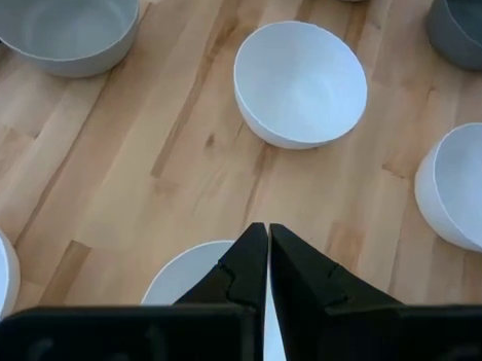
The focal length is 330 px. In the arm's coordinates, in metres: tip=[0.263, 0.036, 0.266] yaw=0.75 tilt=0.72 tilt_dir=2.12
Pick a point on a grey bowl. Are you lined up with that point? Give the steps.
Grey bowl: pixel (68, 28)
Where the gripper would land if lowered vertically: (205, 283)
Error right in the picture ~ -0.183 m
Error up in the picture ~ 0.300 m
Picture right, in the arm's axes = (cos(yaw), sin(yaw)) = (cos(0.75), sin(0.75)) = (0.732, 0.682)
Picture up, in the arm's axes = (-sin(yaw), cos(yaw)) = (-0.682, 0.732)
Move = error right * picture right + error up * picture up = -0.183 * (0.732, 0.682) + 0.300 * (-0.682, 0.732) = (-0.339, 0.095) m
Target = tip + move = (0.263, 0.036) + (-0.339, 0.095) = (-0.076, 0.131) m
Distance to move = sqrt((-0.339)**2 + 0.095**2) = 0.352 m
Lined up (within 0.02 m)? 0.352 >= 0.02, so no
